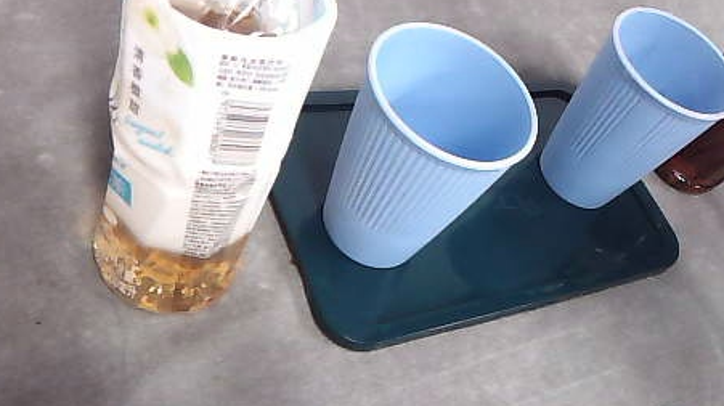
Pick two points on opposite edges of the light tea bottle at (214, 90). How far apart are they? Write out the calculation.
True size ~ 6.2 cm
Endpoints: (112, 78), (304, 101)
Apparent size = sqrt((304 - 112)**2 + (101 - 78)**2) = 193 px
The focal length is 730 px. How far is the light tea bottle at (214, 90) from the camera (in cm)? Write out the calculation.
Depth = focal length * true size / apparent size = 730 * 6.2 / 193 = 23.5 cm
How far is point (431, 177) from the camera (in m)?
0.314
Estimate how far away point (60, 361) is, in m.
0.307
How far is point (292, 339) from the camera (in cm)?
35.5
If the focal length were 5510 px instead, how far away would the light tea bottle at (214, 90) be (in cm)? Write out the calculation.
Depth = focal length * true size / apparent size = 5510 * 6.2 / 193 = 177.0 cm
